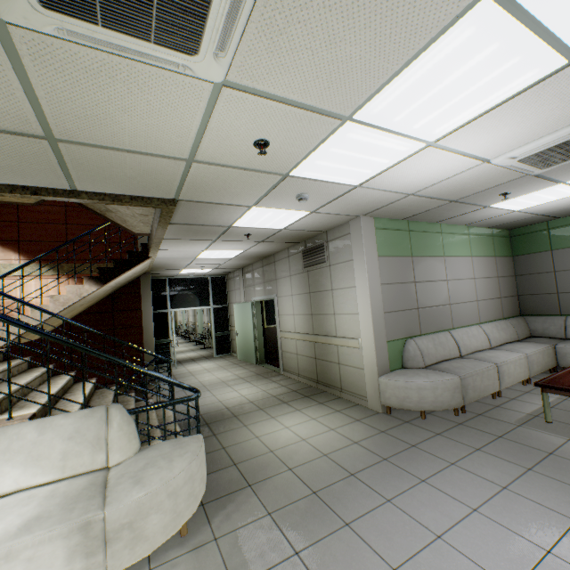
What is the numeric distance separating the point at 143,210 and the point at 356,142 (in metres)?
3.32

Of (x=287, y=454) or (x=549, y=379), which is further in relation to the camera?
(x=549, y=379)

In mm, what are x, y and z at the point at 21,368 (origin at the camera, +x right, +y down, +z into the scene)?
(-3972, 1257, 4301)

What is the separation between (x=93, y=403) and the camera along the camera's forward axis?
163 inches

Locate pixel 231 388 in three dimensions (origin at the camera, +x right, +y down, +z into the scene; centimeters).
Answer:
(-129, 247, 680)

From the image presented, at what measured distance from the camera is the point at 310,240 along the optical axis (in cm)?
630

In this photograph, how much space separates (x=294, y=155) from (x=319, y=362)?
4.63m

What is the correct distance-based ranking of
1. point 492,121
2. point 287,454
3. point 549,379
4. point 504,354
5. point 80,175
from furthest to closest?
point 504,354, point 549,379, point 287,454, point 80,175, point 492,121

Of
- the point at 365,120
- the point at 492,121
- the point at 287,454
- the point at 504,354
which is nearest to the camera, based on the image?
the point at 365,120

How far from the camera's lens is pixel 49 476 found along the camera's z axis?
2.32 m

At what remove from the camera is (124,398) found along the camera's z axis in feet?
16.1

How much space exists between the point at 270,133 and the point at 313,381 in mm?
5430

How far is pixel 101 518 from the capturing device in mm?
1981

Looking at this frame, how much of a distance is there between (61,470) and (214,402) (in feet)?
12.1

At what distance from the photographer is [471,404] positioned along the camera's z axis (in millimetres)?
4680

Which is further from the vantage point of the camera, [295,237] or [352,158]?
[295,237]

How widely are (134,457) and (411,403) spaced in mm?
3711

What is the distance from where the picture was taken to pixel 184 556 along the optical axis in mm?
2256

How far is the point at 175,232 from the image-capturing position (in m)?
4.93

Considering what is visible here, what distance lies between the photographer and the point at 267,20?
54.2 inches

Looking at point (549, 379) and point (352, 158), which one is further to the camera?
point (549, 379)

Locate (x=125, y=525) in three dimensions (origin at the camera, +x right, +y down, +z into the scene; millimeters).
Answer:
(-1146, 1721, 2043)

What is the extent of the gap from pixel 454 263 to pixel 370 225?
2.47 meters
